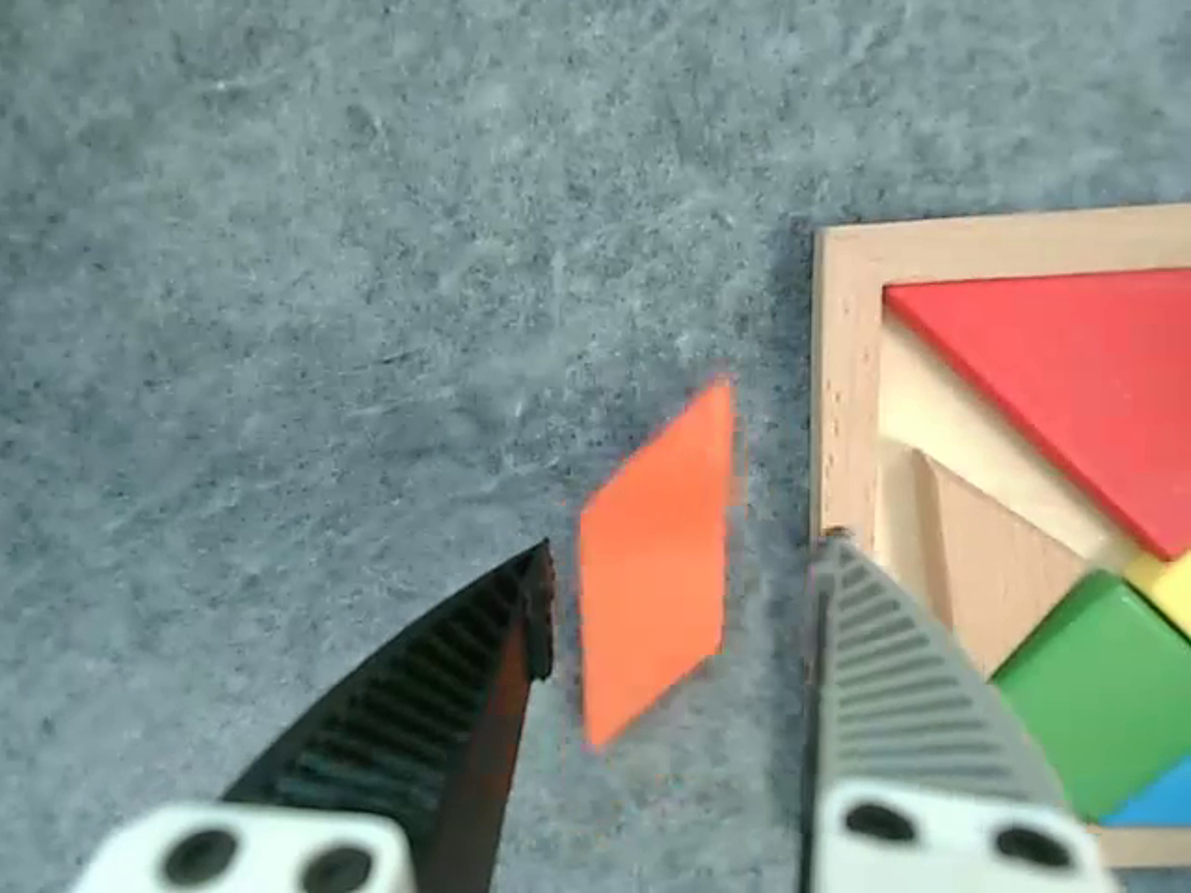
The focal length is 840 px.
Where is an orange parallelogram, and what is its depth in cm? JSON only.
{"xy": [652, 579], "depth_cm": 15.4}
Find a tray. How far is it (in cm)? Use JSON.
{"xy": [845, 393], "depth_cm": 13.9}
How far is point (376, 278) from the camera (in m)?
0.15
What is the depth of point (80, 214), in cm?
14.6
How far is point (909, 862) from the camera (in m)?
0.07
